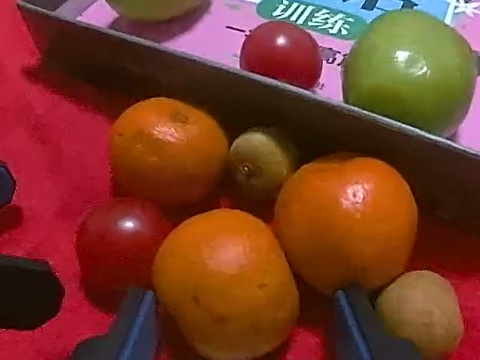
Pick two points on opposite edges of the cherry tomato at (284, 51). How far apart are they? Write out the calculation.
True size: about 2.8 cm
Edge pixels: (245, 40), (322, 63)
Size in pixels = sqrt((322 - 245)^2 + (63 - 40)^2) = 80 px
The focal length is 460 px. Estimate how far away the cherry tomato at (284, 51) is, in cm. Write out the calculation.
Distance = focal length * true size / size in pixels = 460 * 2.8 / 80 = 16.1 cm
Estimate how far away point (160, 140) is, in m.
0.14
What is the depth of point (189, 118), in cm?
14.2
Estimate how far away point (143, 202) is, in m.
0.14
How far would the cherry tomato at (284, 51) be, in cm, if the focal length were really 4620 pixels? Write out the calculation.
Distance = focal length * true size / size in pixels = 4620 * 2.8 / 80 = 161.7 cm
